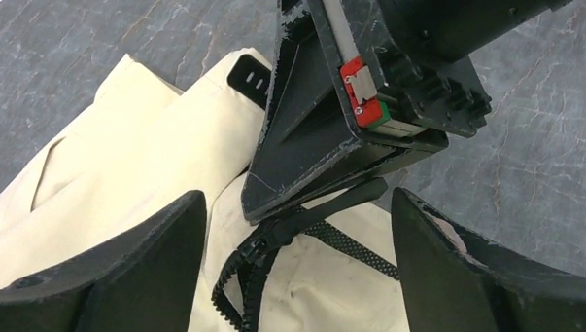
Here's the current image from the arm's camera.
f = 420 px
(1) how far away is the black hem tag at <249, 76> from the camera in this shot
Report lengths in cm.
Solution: 22.6 cm
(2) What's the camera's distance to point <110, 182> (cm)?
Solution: 29.5 cm
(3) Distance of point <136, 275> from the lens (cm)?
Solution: 8.7 cm
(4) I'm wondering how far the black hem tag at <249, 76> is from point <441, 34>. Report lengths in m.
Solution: 0.122 m
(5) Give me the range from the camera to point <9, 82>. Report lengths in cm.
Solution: 40.4 cm
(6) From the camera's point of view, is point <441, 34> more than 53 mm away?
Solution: yes
